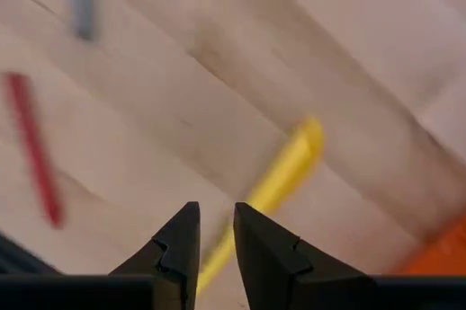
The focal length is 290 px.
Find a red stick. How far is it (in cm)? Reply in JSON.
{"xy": [32, 147], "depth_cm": 15.8}
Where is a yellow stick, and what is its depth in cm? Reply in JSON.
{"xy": [284, 171], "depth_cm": 14.8}
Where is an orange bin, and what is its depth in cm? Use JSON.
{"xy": [455, 243], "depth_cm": 14.9}
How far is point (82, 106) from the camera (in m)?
0.152
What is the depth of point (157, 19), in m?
0.141
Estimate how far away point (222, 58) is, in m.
0.143
